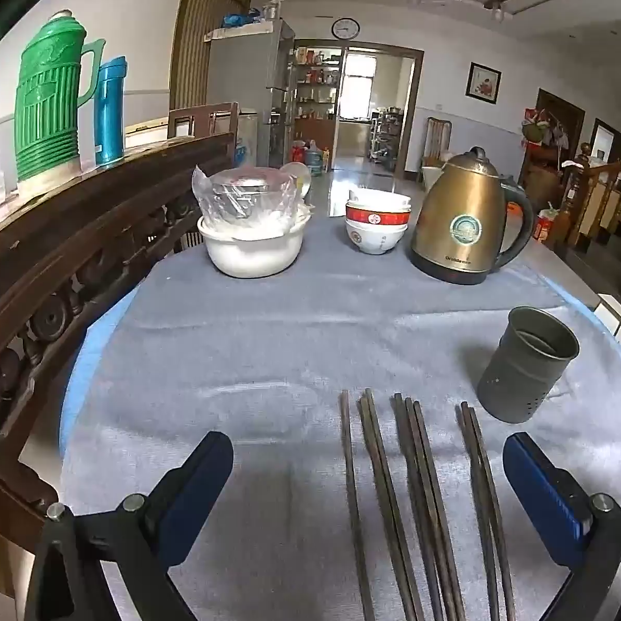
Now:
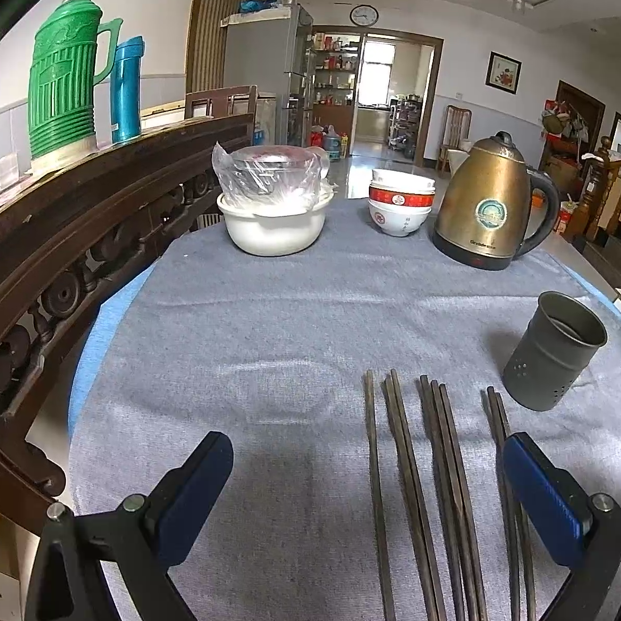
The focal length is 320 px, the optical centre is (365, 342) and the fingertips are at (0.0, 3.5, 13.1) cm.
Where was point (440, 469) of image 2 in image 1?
[415, 483]
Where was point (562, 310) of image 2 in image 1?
[533, 324]
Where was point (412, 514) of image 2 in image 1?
[388, 527]
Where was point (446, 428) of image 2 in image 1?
[420, 443]
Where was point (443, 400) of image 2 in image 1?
[417, 416]
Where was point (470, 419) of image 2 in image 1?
[444, 434]
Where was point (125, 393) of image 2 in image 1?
[112, 415]
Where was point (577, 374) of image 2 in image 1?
[551, 385]
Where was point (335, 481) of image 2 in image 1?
[313, 497]
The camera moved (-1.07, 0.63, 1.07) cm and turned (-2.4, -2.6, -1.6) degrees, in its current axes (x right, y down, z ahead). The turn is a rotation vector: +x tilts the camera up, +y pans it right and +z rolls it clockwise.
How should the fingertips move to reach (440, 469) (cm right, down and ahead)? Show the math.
Match in image 1: (415, 483)
Lens distortion: too large to triangulate
Depth ≈ 22.8 cm
Right of the camera ≈ 5.8 cm
Down from the camera ≈ 9.8 cm
Offset = (right, down, depth) - fingertips = (5.8, 9.8, 22.8) - (0.0, 3.5, 13.1) = (5.8, 6.3, 9.7) cm
Between the fingers? no
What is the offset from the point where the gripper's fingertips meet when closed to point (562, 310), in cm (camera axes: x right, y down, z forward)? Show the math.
Match in image 1: (533, 324)
Lens distortion: too large to triangulate
Depth ≈ 28.1 cm
Right of the camera ≈ 20.1 cm
Down from the camera ≈ -3.3 cm
Offset = (right, down, depth) - fingertips = (20.1, -3.3, 28.1) - (0.0, 3.5, 13.1) = (20.1, -6.8, 15.0) cm
Between the fingers? no
